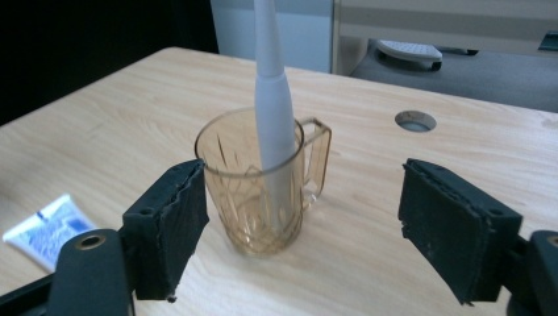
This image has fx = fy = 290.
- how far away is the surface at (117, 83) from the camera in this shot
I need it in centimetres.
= 53.1
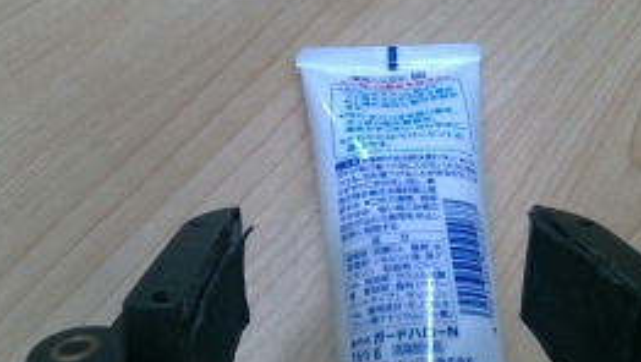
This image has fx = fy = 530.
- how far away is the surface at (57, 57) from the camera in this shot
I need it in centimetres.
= 19.6
